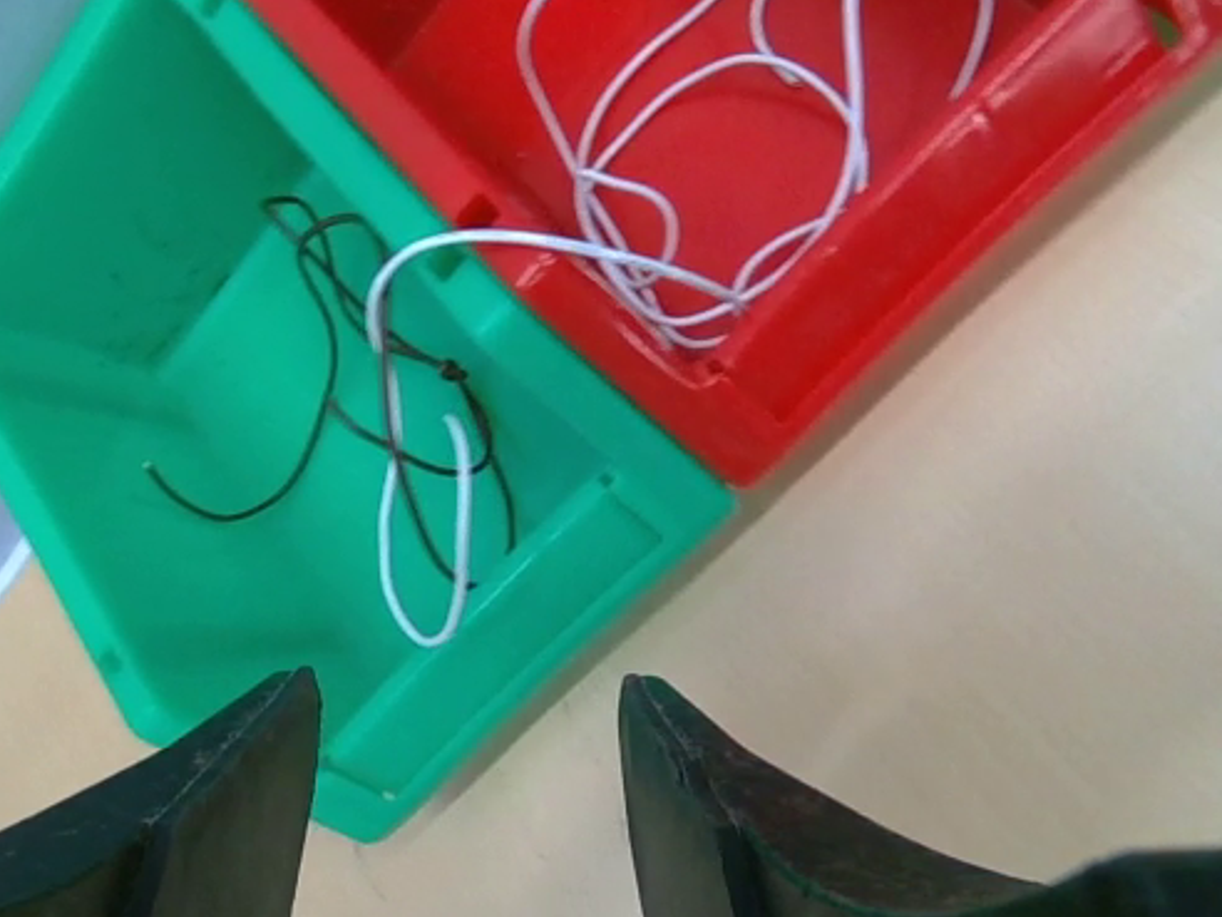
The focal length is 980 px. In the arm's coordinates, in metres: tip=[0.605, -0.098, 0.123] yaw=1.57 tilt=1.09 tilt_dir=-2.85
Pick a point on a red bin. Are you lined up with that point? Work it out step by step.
Red bin: at (411, 48)
Where the gripper would land if lowered straight down: (674, 691)
Error right in the image ≈ -0.063 m
Error up in the image ≈ 0.177 m
Image right, in the arm's axes = (cos(yaw), sin(yaw)) = (cos(1.57), sin(1.57)) = (0.001, 1.000)
Image up, in the arm's axes = (-sin(yaw), cos(yaw)) = (-1.000, 0.001)
Move = error right × image right + error up × image up = -0.063 × (0.001, 1.000) + 0.177 × (-1.000, 0.001) = (-0.177, -0.063) m
Target = tip + move = (0.605, -0.098) + (-0.177, -0.063) = (0.428, -0.161) m
Distance to move = √((-0.177)² + (-0.063)²) = 0.188 m
Lined up (within 0.02 m)? 0.188 ≥ 0.02, so no
